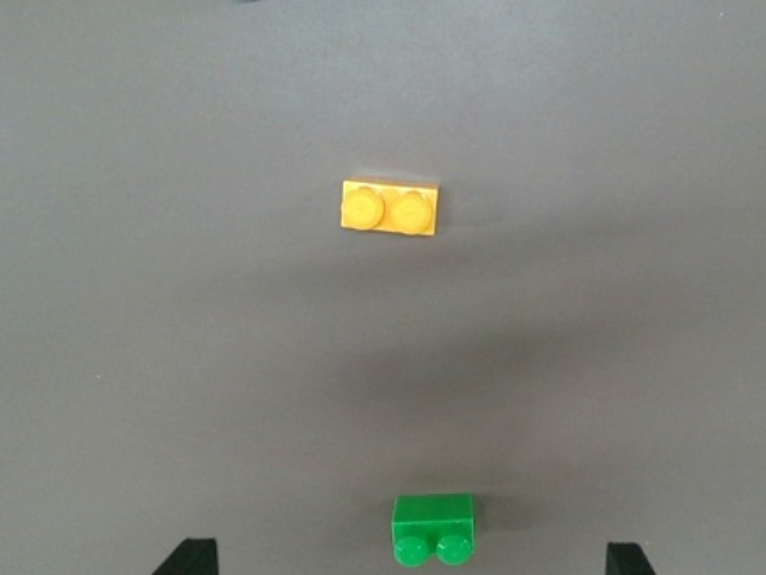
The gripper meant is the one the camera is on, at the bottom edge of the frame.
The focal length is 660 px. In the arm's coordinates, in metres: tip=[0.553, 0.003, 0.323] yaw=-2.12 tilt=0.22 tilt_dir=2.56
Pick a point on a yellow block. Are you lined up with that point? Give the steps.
Yellow block: at (388, 207)
Where the gripper would land: (444, 257)
Gap right in the picture ≈ -0.036 m
Gap up in the picture ≈ 0.043 m
Picture right, in the arm's axes = (cos(yaw), sin(yaw)) = (cos(-2.12), sin(-2.12)) = (-0.522, -0.853)
Picture up, in the arm's axes = (-sin(yaw), cos(yaw)) = (0.853, -0.522)
Move = gap right · picture right + gap up · picture up = -0.036 · (-0.522, -0.853) + 0.043 · (0.853, -0.522) = (0.055, 0.008) m
New position = tip + move = (0.553, 0.003) + (0.055, 0.008) = (0.608, 0.011) m
Length of the move = √(0.055² + 0.008²) = 0.056 m
Lined up (within 0.02 m)? 0.056 ≥ 0.02, so no
